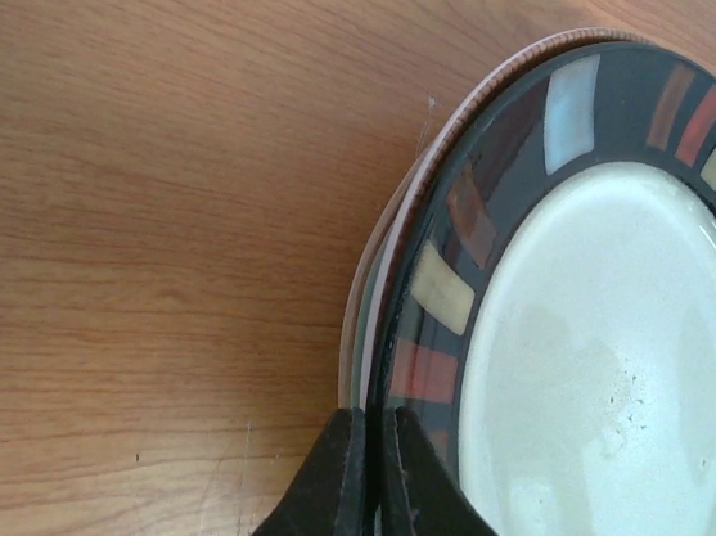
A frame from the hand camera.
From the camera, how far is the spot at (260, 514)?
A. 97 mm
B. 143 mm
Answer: B.
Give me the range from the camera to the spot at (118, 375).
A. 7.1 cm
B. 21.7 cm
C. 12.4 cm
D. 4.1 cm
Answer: C.
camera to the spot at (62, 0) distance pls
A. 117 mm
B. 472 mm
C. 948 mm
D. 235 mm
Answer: A.
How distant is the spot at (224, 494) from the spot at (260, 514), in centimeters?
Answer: 1.3 cm
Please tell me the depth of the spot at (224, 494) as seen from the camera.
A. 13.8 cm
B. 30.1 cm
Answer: A.
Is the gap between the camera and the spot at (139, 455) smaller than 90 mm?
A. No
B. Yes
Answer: A.
